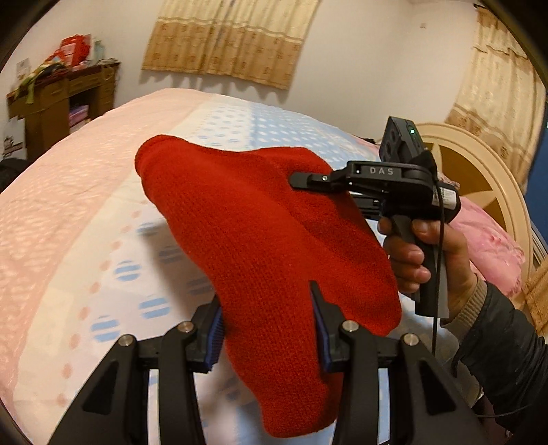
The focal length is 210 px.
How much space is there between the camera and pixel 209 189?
115mm

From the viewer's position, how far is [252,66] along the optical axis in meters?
1.497

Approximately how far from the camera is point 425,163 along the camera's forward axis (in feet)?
0.468

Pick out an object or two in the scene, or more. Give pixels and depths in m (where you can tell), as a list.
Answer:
- cream headboard (480, 164)
- cluttered wooden desk (58, 99)
- red knitted garment (260, 233): 0.104 m
- bed (85, 205)
- pink pillow (486, 246)

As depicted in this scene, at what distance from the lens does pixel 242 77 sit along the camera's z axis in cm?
156.6

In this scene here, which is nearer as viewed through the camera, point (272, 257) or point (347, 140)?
point (272, 257)

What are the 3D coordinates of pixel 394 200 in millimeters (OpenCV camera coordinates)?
(113, -29, 161)

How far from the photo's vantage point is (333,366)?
0.062 metres

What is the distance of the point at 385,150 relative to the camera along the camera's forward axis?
0.624 feet

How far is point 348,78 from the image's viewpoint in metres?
1.632

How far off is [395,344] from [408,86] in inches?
88.01

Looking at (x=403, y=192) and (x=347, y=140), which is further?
(x=347, y=140)

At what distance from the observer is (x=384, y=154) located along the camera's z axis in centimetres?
19.7

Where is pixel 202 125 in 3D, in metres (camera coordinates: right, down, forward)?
(-0.202, -0.330, 0.563)

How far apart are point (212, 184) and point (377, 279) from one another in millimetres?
141

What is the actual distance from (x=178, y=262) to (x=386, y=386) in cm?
27.7

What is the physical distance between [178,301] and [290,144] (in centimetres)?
59.8

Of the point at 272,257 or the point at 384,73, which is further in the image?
the point at 384,73
